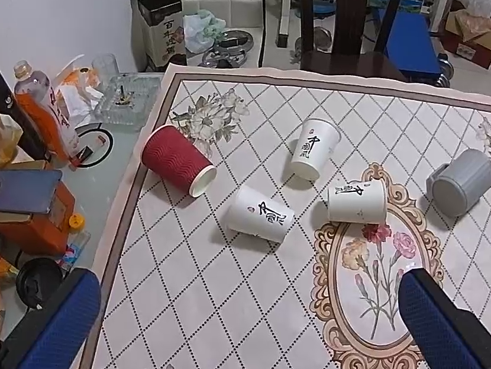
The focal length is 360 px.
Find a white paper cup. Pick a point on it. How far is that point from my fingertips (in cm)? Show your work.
Where the fingertips would meet: at (245, 257), depth ≈ 13.1 cm
White paper cup: at (252, 212), depth ≈ 51.8 cm
Ahead = object depth − fingertip depth = 51.8 − 13.1 = 38.7 cm
Right of the fingertips ≈ 1.0 cm
Down from the fingertips ≈ 3.6 cm
Straight-line distance = √(ahead² + right² + down²) = √(38.7² + 1.0² + 3.6²) = 38.9 cm
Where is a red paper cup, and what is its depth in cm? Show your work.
Position in the image: (170, 154)
Opposite edges: (164, 179), (192, 143)
Apparent size = √((192 − 164)² + (179 − 143)²) = 46 px
True size ≈ 7.3 cm
Depth = focal length × true size / apparent size = 360 × 7.3 / 46 = 57.1 cm
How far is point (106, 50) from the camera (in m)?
1.005
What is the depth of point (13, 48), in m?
0.606
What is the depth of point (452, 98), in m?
0.737
